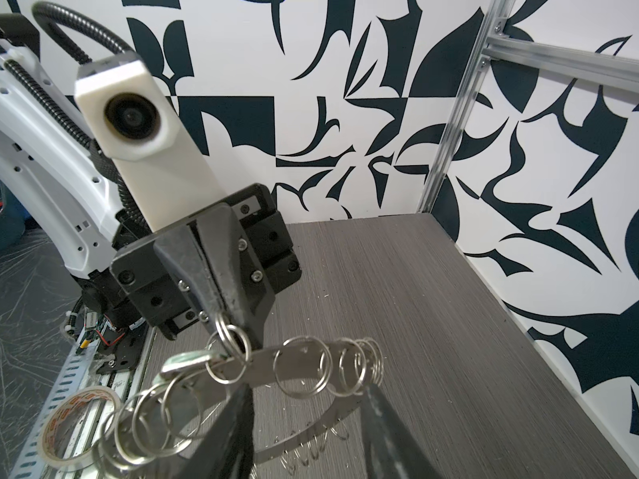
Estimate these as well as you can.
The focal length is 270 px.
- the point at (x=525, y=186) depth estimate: 57 cm
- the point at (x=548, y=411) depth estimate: 44 cm
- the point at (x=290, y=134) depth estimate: 67 cm
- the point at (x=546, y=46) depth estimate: 49 cm
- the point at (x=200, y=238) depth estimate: 14 cm
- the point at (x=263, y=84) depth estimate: 59 cm
